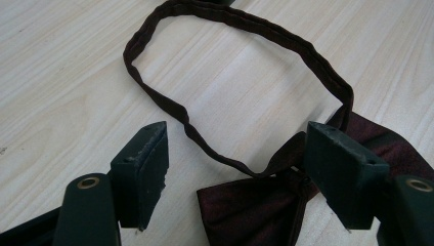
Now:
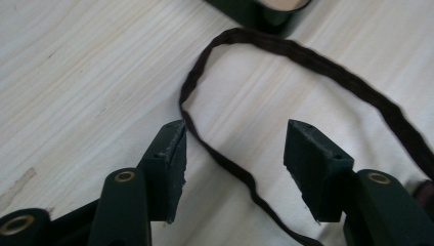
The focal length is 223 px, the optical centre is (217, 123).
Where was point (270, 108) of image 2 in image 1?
[208, 61]
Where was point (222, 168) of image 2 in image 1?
[162, 109]
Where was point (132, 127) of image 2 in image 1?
[86, 81]
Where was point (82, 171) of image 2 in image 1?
[37, 117]
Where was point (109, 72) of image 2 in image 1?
[70, 40]
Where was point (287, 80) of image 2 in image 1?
[223, 40]
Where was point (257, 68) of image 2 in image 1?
[198, 32]
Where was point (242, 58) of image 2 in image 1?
[185, 26]
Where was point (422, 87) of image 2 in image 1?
[343, 41]
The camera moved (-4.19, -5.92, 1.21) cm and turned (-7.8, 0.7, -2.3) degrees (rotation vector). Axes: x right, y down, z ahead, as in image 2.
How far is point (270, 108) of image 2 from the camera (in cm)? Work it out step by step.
In image 1: (208, 61)
Lens distortion: small
Without the rotation = (208, 61) rotated by (7.8, -0.7, 2.3) degrees = (208, 26)
Disparity in y = 26 - 108 = -82 px
Pixels from centre = 26 - 123 = -97 px
Depth = (focal length * move down - pixels from centre * move ahead) / disparity = (223 * (-5.92) - (-97) * 1.21) / (-82) = (-1320.16 - (-117.37)) / (-82) = -1202.79 / (-82) = 14.7 cm
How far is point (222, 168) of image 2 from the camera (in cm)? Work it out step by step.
In image 1: (162, 109)
Lens distortion: small
Without the rotation = (162, 109) rotated by (7.8, -0.7, 2.3) degrees = (159, 76)
Disparity in y = 76 - 168 = -92 px
Pixels from centre = 76 - 123 = -47 px
Depth = (focal length * move down - pixels from centre * move ahead) / disparity = (223 * (-5.92) - (-47) * 1.21) / (-92) = (-1320.16 - (-56.87)) / (-92) = -1263.29 / (-92) = 13.7 cm
